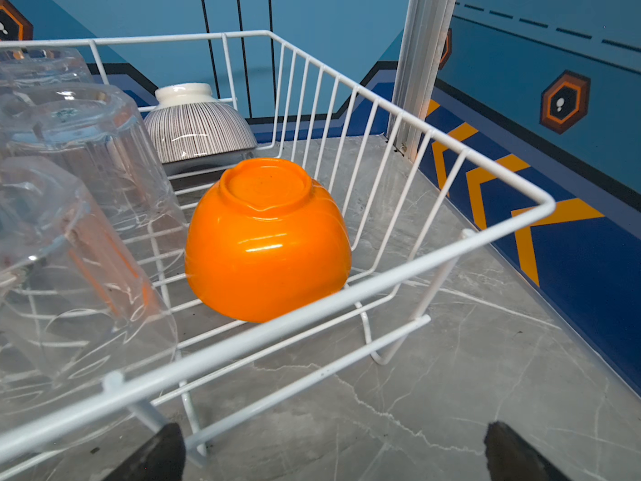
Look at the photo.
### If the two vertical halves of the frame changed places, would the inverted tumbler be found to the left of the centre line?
no

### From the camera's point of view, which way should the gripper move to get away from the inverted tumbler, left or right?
right

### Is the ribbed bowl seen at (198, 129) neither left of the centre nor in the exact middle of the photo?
no

